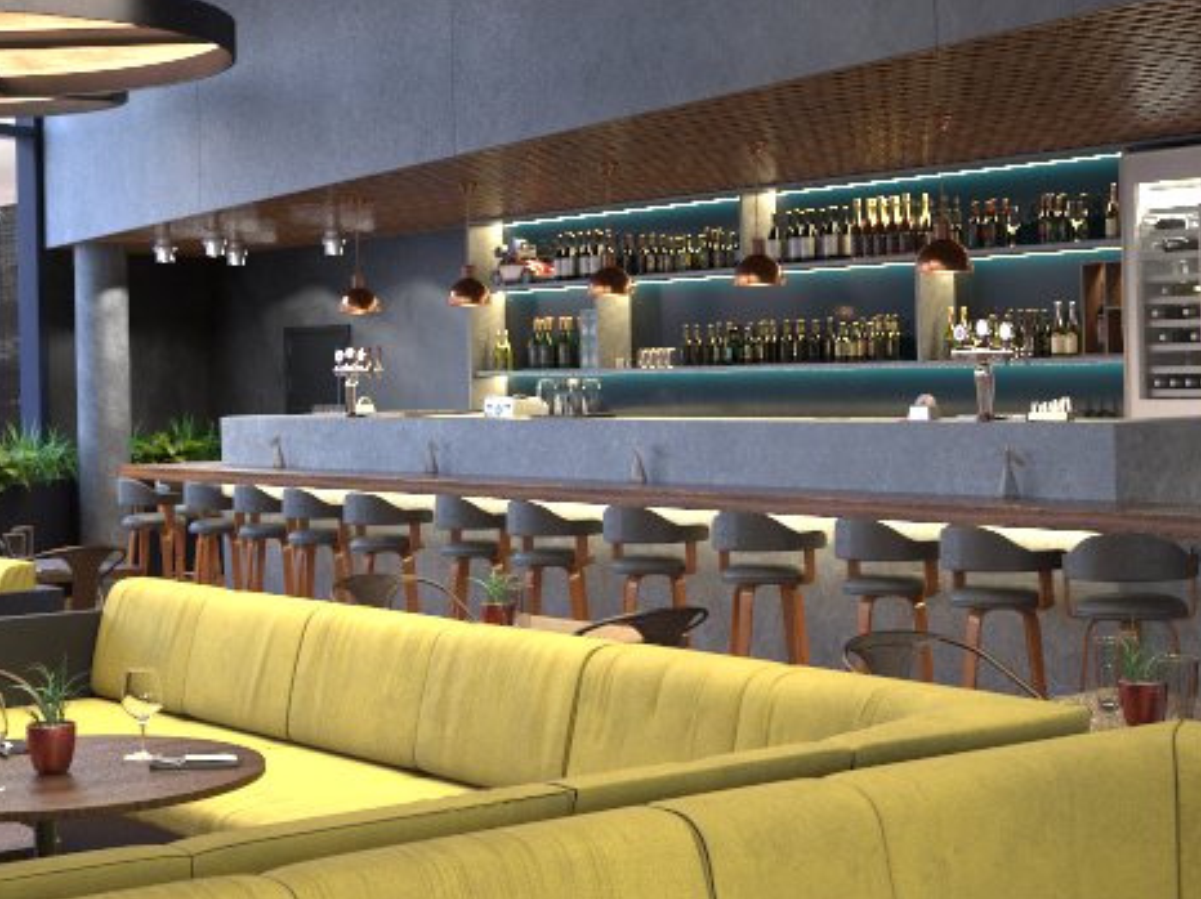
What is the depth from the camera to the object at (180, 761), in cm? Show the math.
Edge pixels: (131, 761), (241, 757)
True size across the line of sight ≈ 25.2 cm
Apparent size = √((241 − 131)² + (761 − 757)²) = 110 px
Focal length ≈ 2290 px
Depth = focal length × true size / apparent size = 2290 × 25.2 / 110 = 524.6 cm
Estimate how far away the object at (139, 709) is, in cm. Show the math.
Edge pixels: (136, 667), (145, 761)
True size across the line of sight ≈ 22.2 cm
Apparent size = √((145 − 136)² + (761 − 667)²) = 94 px
Depth = focal length × true size / apparent size = 2290 × 22.2 / 94 = 540.8 cm
